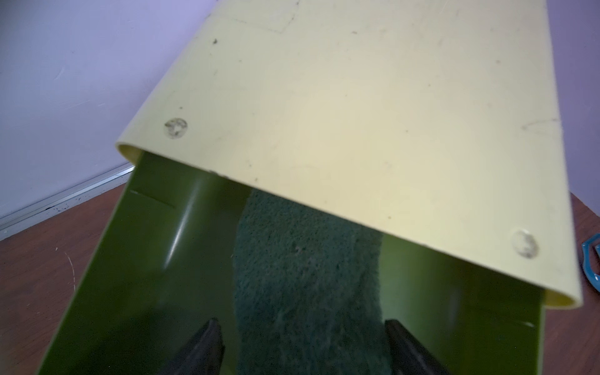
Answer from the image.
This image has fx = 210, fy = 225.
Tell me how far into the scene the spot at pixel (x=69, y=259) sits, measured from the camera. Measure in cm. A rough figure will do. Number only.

28

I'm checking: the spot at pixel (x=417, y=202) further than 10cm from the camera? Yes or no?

No

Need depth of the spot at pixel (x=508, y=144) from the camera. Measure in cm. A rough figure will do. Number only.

9

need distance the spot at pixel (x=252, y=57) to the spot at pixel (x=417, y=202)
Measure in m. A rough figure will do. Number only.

0.10

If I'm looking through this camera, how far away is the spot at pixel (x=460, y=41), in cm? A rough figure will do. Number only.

11

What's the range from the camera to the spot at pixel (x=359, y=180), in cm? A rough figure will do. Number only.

8

